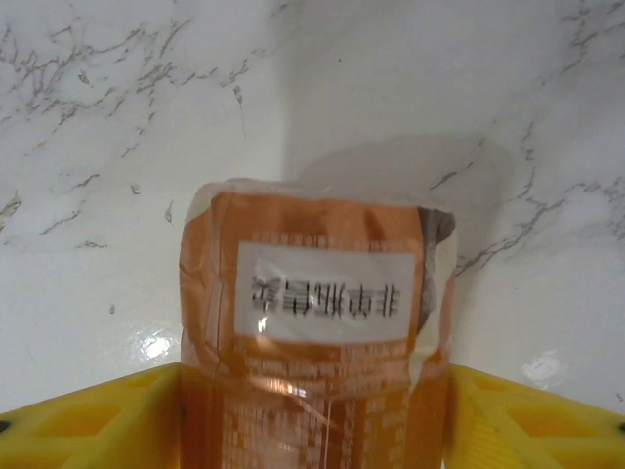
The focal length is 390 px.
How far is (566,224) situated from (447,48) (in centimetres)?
6.1

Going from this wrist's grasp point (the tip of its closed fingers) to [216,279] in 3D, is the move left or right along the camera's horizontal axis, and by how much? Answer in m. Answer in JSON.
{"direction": "left", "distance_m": 0.019}

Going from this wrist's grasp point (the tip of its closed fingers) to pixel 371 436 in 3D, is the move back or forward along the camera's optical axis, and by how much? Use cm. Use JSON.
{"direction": "back", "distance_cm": 2.3}

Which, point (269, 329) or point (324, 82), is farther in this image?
point (324, 82)

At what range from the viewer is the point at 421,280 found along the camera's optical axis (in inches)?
2.82

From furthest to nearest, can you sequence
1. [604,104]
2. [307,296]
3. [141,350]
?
[141,350] → [604,104] → [307,296]

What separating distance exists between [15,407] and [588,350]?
186 millimetres

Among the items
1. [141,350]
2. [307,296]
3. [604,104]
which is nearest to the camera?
[307,296]

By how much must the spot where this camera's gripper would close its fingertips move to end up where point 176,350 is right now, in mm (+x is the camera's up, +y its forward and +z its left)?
(-1, 32, 45)

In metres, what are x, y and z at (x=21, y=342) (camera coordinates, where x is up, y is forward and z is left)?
(-0.036, 0.132, 0.101)

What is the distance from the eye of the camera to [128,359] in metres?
0.127

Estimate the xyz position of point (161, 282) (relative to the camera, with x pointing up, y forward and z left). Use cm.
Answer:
(-1.5, 12.5, 4.9)

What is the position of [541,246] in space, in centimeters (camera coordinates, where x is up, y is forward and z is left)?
(-0.3, 10.9, -6.6)

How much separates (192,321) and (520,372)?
0.307ft

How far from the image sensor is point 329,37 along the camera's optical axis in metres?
0.116

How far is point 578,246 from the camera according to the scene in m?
0.108

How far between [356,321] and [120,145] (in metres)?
0.102

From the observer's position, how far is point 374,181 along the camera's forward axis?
11.5 centimetres

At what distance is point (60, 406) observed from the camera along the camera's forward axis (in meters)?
0.069

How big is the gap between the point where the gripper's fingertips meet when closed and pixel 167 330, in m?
0.058

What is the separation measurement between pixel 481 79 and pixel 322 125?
48 millimetres

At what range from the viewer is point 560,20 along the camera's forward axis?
10.7 cm

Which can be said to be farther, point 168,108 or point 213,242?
point 168,108

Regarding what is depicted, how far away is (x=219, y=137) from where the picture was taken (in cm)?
12.1

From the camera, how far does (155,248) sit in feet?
0.409

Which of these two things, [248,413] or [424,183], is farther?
[424,183]

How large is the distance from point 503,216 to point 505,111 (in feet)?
0.098
